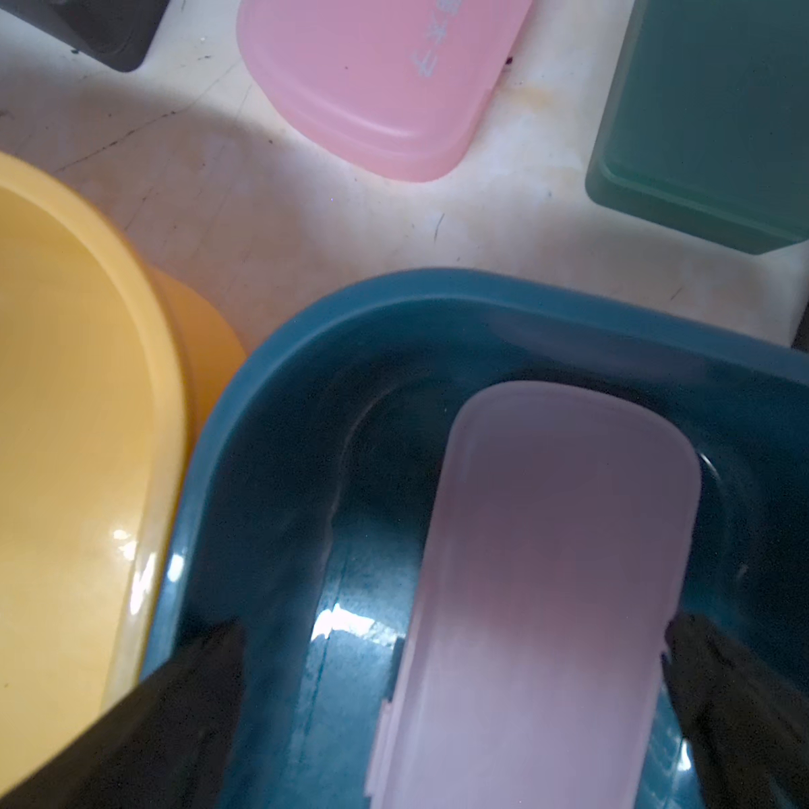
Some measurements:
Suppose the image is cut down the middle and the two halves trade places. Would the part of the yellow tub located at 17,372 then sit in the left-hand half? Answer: No
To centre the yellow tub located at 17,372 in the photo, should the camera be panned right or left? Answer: Left
